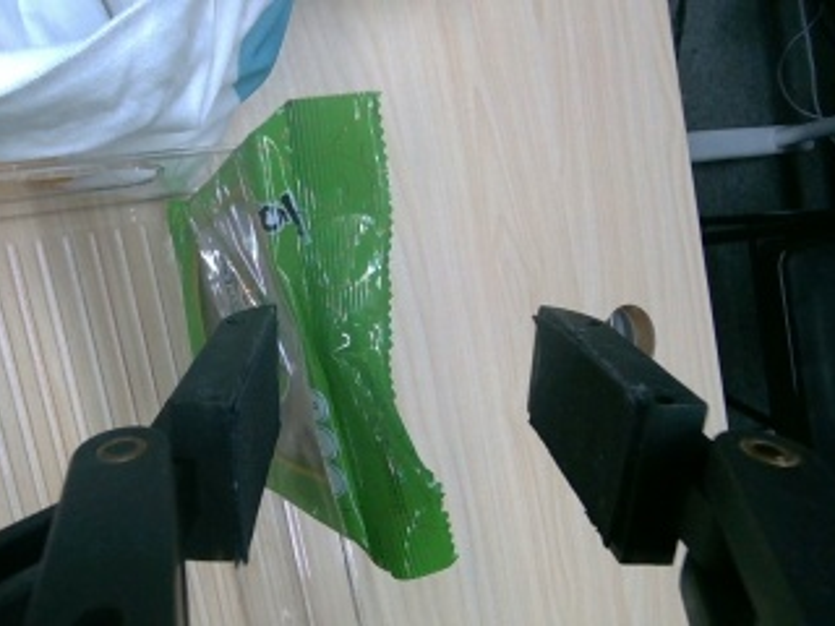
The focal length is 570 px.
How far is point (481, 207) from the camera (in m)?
0.321
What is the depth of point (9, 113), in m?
0.145
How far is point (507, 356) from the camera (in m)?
0.330
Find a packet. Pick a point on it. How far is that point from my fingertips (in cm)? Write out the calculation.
Where the fingertips would meet: at (401, 345), depth ≈ 11.2 cm
Packet: at (283, 228), depth ≈ 13.5 cm
Ahead = object depth - fingertip depth = 13.5 - 11.2 = 2.3 cm
Right of the fingertips ≈ -2.6 cm
Down from the fingertips ≈ -2.7 cm
Distance = √(ahead² + right² + down²) = √(2.3² + (-2.6)² + (-2.7)²) = 4.4 cm
